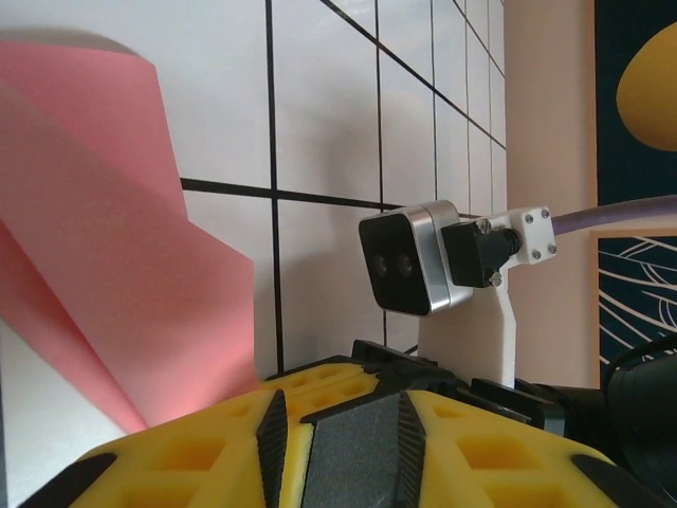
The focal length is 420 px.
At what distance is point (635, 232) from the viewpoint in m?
0.579

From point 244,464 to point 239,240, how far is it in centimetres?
10.6

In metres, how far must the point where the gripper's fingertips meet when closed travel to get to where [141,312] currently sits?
0.070

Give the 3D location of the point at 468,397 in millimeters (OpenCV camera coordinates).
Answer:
(47, 50, 148)

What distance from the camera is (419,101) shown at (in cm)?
31.4

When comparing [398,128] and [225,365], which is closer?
[225,365]

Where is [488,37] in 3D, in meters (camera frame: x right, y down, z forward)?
(0.184, -0.266, 0.504)

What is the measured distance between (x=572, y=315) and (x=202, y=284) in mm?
619

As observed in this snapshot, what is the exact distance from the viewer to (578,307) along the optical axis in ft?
2.000

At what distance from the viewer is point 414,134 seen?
30.5 cm

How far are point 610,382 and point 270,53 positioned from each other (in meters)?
0.199

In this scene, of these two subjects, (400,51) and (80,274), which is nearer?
(80,274)

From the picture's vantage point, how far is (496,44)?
543 millimetres

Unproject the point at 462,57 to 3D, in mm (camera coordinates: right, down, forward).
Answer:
(125, -197, 412)

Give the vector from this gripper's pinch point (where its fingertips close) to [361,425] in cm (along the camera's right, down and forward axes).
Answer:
(0.6, 1.7, 3.2)

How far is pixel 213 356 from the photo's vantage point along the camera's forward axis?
146 mm

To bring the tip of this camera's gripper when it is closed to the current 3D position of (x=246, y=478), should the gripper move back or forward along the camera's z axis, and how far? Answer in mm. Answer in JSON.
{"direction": "back", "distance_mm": 29}

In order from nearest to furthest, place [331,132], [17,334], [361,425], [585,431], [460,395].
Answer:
[17,334] → [361,425] → [460,395] → [585,431] → [331,132]

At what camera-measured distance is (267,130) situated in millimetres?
173

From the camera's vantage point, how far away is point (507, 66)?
0.638m

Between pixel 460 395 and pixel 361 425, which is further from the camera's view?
pixel 460 395

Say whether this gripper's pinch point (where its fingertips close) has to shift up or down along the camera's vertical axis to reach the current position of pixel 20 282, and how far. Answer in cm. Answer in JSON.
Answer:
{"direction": "up", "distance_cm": 2.8}

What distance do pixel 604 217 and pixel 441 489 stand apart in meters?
0.144

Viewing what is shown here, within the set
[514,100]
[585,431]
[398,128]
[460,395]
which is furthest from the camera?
[514,100]

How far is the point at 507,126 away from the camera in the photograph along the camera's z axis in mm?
642

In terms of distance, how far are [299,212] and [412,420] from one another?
0.406 feet

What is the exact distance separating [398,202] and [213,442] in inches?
9.06
